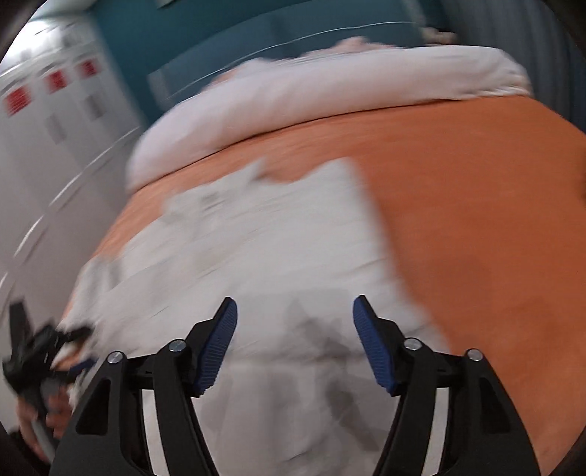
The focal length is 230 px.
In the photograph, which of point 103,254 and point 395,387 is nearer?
point 395,387

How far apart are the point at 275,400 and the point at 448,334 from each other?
0.143 metres

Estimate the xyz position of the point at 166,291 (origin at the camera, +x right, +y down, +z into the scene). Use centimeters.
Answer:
(-16.8, 7.1, 26.3)

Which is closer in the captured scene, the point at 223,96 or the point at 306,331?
the point at 306,331

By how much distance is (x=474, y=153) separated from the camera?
27.6cm

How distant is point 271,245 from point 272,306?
0.258 feet

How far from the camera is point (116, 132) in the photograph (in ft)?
4.190

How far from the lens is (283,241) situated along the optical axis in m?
0.252

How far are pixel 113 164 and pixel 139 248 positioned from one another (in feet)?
4.989

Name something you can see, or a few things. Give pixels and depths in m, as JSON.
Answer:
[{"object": "orange bedspread", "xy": [480, 221], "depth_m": 0.195}, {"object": "duvet", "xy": [332, 86], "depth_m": 0.502}]

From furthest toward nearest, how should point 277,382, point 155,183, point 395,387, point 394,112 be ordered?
point 155,183 → point 394,112 → point 277,382 → point 395,387

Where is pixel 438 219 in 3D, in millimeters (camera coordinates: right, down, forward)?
(165, -21, 222)

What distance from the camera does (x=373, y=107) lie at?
0.518m

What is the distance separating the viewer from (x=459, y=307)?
0.492ft

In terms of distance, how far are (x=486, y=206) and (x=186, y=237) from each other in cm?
42.2

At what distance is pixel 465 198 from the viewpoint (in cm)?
22.6

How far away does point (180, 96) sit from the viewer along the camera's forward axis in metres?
1.256

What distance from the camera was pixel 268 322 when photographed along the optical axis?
185 millimetres
